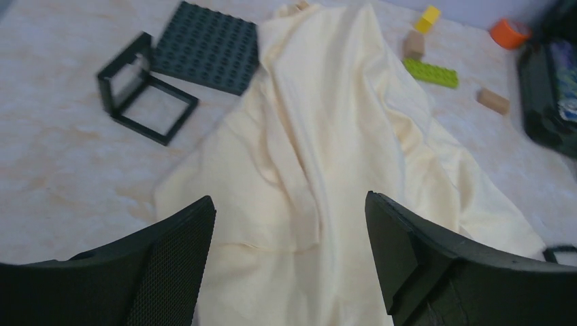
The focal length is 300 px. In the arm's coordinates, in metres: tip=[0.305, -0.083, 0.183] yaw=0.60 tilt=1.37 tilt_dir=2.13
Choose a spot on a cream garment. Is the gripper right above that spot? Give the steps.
Cream garment: at (331, 135)
Going straight down, the gripper lands at: (252, 259)
Error right in the image ≈ 0.080 m
Error up in the image ≈ 0.142 m
Image right, in the arm's axes = (cos(yaw), sin(yaw)) = (cos(0.60), sin(0.60)) = (0.825, 0.565)
Image up, in the arm's axes = (-sin(yaw), cos(yaw)) = (-0.565, 0.825)
Move = error right × image right + error up × image up = 0.080 × (0.825, 0.565) + 0.142 × (-0.565, 0.825) = (-0.014, 0.162) m
New position = tip + move = (0.305, -0.083) + (-0.014, 0.162) = (0.291, 0.079) m
Length of the move = √((-0.014)² + 0.162²) = 0.163 m
Lined up (within 0.02 m)? 0.163 ≥ 0.02, so no
